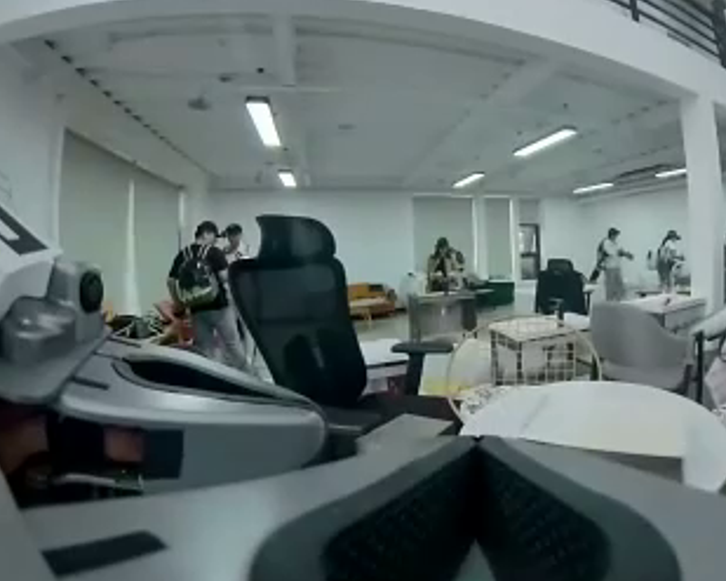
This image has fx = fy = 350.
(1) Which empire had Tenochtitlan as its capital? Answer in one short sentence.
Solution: Tenochtitlan was the capital of the Aztec Empire.
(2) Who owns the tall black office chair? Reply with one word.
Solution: Unknown
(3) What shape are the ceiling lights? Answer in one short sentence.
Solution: They are long, narrow rectangles.
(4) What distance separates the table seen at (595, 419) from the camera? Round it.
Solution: 0.4 meters
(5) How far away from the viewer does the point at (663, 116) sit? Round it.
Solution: 2.7 meters
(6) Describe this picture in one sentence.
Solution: A bright white indoor space with office chairs, tables and several people standing around is seen past grey machine parts close to the camera.
